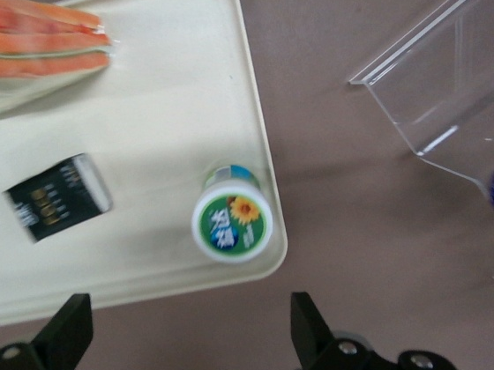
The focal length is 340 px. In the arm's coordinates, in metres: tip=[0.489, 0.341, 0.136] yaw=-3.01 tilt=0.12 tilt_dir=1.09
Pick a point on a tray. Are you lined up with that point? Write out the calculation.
Tray: at (171, 114)
Going straight down, the gripper lands at: (208, 233)
Offset right in the picture ≈ -0.037 m
Offset up in the picture ≈ 0.077 m
Picture right, in the arm's axes = (cos(yaw), sin(yaw)) = (cos(-3.01), sin(-3.01)) = (-0.991, -0.131)
Picture up, in the arm's axes = (-sin(yaw), cos(yaw)) = (0.131, -0.991)
Move = offset right * picture right + offset up * picture up = -0.037 * (-0.991, -0.131) + 0.077 * (0.131, -0.991) = (0.047, -0.071) m
Target = tip + move = (0.489, 0.341) + (0.047, -0.071) = (0.536, 0.270) m
Length of the move = sqrt(0.047^2 + (-0.071)^2) = 0.085 m
Lined up (within 0.02 m)? 0.085 >= 0.02, so no
